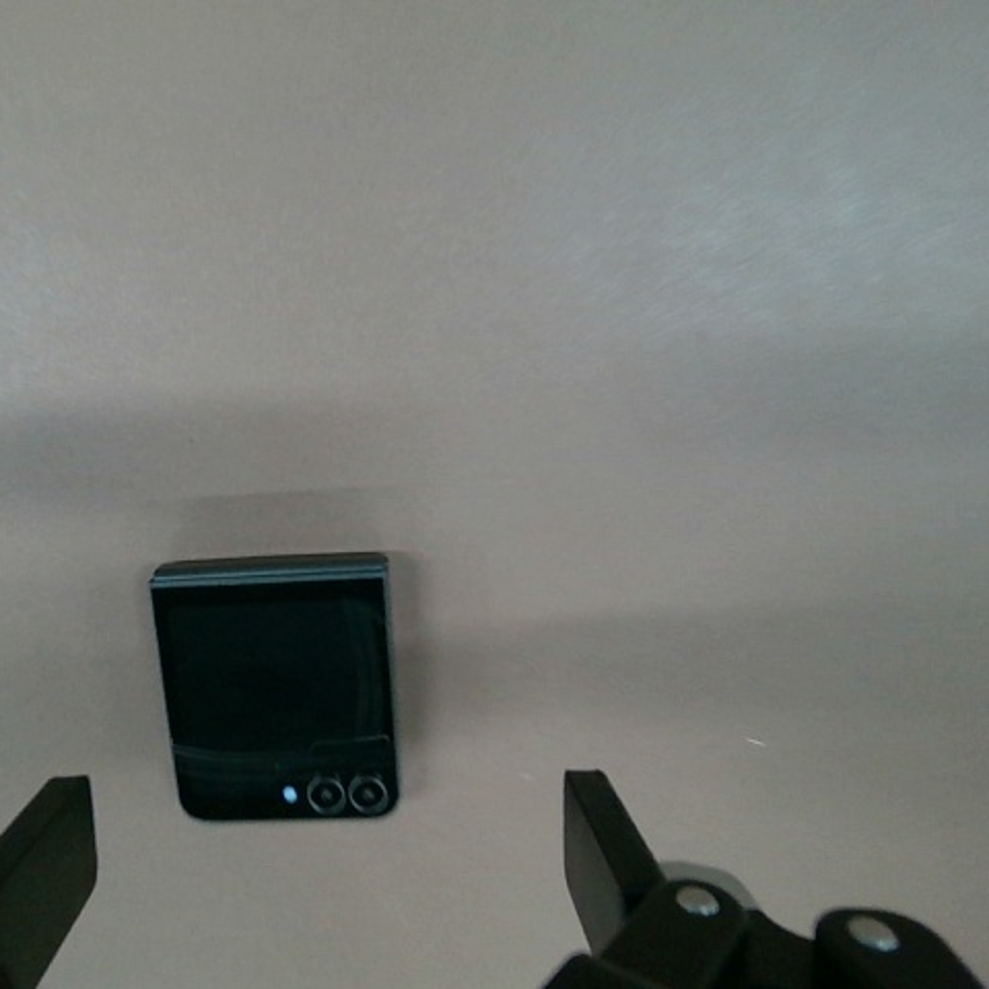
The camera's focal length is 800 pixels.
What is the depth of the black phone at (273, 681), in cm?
24.6
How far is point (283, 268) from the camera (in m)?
0.228
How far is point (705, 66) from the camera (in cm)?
21.2
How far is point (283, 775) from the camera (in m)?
0.241
